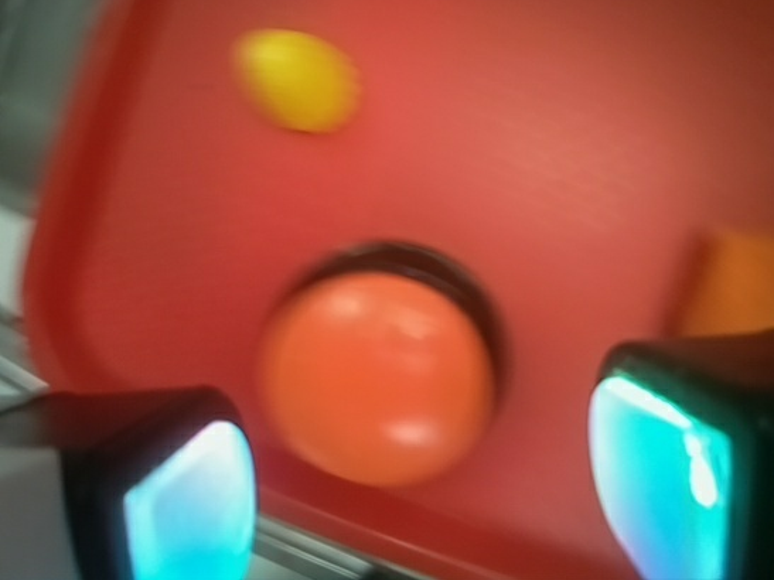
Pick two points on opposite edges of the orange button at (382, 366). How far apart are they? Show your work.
Physical size ≈ 7.6 cm
Endpoints: (329, 473), (424, 285)
Apparent size = √((424 - 329)² + (473 - 285)²) = 211 px
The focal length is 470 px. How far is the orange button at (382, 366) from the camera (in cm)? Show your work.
Distance from the camera = focal length · physical size / apparent size = 470 · 7.6 / 211 = 16.9 cm
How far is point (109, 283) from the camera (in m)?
0.190
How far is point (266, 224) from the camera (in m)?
0.187
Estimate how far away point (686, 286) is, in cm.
18.3
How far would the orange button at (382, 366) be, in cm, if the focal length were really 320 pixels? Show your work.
Distance from the camera = focal length · physical size / apparent size = 320 · 7.6 / 211 = 11.5 cm
